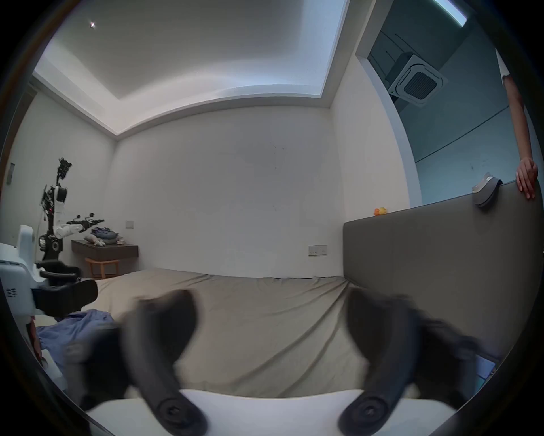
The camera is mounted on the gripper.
| which farther the surface at [287, 112] vs the surface at [221, 334] | surface at [287, 112] |
| depth of the surface at [308, 133] (cm) | 154 |
| the surface at [251, 160] depth from viewpoint (cm) | 151 |
| dist the surface at [308, 133] to the surface at [251, 160] (cm) | 67 |
| the surface at [287, 112] to the surface at [221, 334] dist (cm) | 201 |
| Euclidean distance the surface at [314, 191] to the surface at [199, 273] (cm) | 136 |
| depth of the surface at [314, 191] (cm) | 147 |
| the surface at [199, 273] camera range (cm) | 141 |
